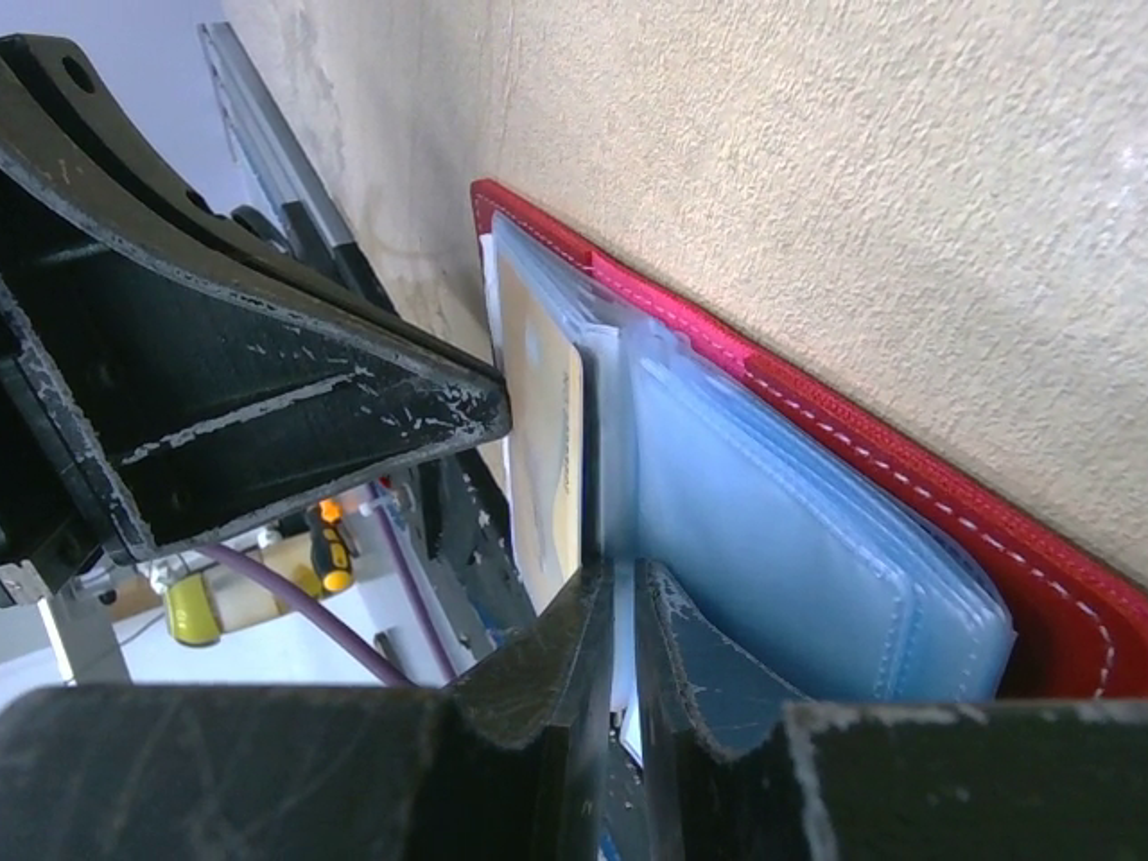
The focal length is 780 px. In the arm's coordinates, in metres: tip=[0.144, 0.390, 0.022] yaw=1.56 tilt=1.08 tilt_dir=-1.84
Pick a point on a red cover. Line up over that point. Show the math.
Red cover: pixel (1093, 628)
Going straight down, the gripper lands at: (663, 562)
Gap right in the image ≈ 0.072 m
Gap up in the image ≈ 0.049 m (as if seen from straight overhead; perspective puts the point's pixel below the landing spot)
Image right, in the arm's axes = (cos(yaw), sin(yaw)) = (cos(1.56), sin(1.56)) = (0.011, 1.000)
Image up, in the arm's axes = (-sin(yaw), cos(yaw)) = (-1.000, 0.011)
Move = gap right × image right + gap up × image up = 0.072 × (0.011, 1.000) + 0.049 × (-1.000, 0.011) = (-0.048, 0.073) m
Target = tip + move = (0.144, 0.390) + (-0.048, 0.073) = (0.096, 0.463) m
Length of the move = √((-0.048)² + 0.073²) = 0.087 m
Lined up before the move (within 0.02 m)? 0.087 ≥ 0.02, so no
